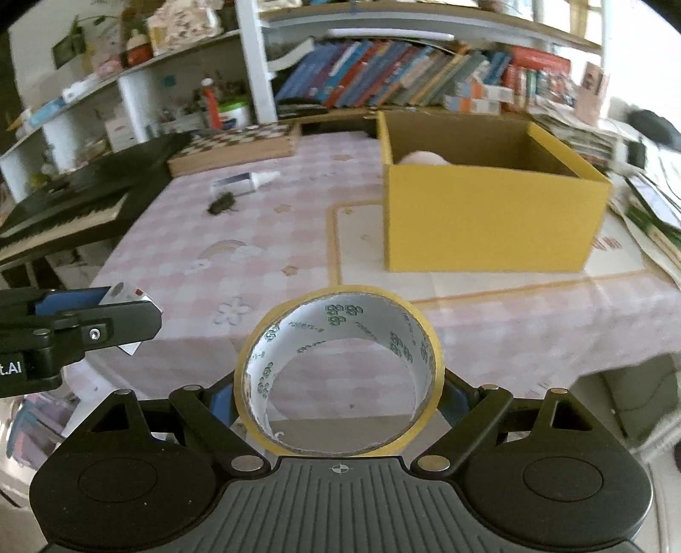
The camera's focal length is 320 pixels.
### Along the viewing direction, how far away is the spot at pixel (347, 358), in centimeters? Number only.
30.1

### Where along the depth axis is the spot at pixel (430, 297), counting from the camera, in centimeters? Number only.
29.7

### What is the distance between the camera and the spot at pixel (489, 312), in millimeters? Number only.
277

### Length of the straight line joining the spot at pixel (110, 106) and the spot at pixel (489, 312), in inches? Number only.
52.6

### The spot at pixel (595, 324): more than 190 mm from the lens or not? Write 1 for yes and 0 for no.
1

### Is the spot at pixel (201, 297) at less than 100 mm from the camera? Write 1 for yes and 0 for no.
0

